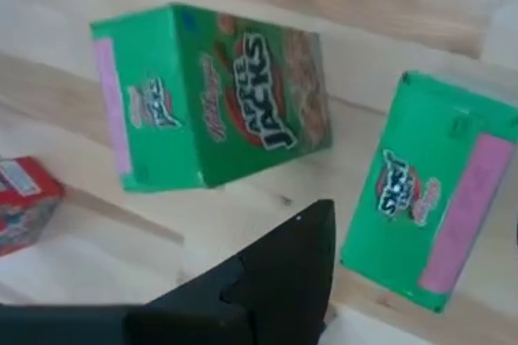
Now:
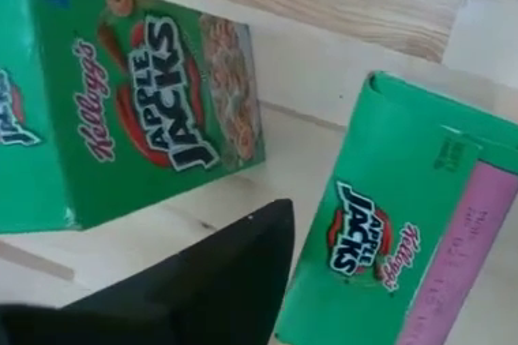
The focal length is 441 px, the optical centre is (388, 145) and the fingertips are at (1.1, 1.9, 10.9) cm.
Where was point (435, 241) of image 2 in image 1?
[451, 191]
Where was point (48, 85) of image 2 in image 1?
[186, 87]
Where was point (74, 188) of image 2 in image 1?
[203, 159]
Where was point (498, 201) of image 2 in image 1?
[497, 161]
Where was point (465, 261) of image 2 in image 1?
[475, 205]
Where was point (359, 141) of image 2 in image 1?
[397, 120]
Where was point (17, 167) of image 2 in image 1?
[167, 144]
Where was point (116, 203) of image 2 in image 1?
[229, 171]
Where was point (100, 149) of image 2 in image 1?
[217, 132]
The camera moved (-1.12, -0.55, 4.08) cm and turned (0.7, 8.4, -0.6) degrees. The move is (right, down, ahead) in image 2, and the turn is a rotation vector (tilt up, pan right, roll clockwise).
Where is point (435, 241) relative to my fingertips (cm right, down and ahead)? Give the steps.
Match in image 1: (451, 191)
Lens distortion: small
With the camera's turn undone = (451, 191) rotated by (-0.7, -8.4, 0.6) degrees = (385, 196)
Parallax in x = 385 - 435 = -50 px
Pixels from centre = 385 - 388 = -3 px
Depth = (focal length · move right - pixels from centre · move ahead) / parallax = (441 · (-1.12) - (-3) · 4.08) / (-50) = (-493.92 - (-12.24)) / (-50) = -481.68 / (-50) = 9.6 cm
Right of the camera = (x - centre x) · depth / focal length = (435 - 388) · 9.6 / 441 = 1.0 cm
Down from the camera = (y - centre y) · depth / focal length = (241 - 145) · 9.6 / 441 = 2.1 cm
From the fingertips = (right, down, depth) - fingertips = (1.0, 2.1, 9.6) - (1.1, 1.9, 10.9) = (-0.1, 0.2, -1.3) cm
Would closing now pinch that exact spot? yes
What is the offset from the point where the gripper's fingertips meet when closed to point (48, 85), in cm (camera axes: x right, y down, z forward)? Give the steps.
Match in image 1: (186, 87)
Lens distortion: small
With the camera's turn undone = (186, 87) rotated by (-0.7, -8.4, 0.6) degrees = (103, 85)
Parallax in x = 103 - 48 = 55 px
Pixels from centre = 103 - 388 = -285 px
Depth = (focal length · move right - pixels from centre · move ahead) / parallax = (441 · (-1.12) - (-285) · 4.08) / 55 = (-493.92 - (-1162.8)) / 55 = 668.88 / 55 = 12.2 cm
Right of the camera = (x - centre x) · depth / focal length = (48 - 388) · 12.2 / 441 = -9.4 cm
Down from the camera = (y - centre y) · depth / focal length = (85 - 145) · 12.2 / 441 = -1.7 cm
From the fingertips = (right, down, depth) - fingertips = (-9.4, -1.7, 12.2) - (1.1, 1.9, 10.9) = (-10.5, -3.6, 1.3) cm
Would closing now pinch that exact spot? no
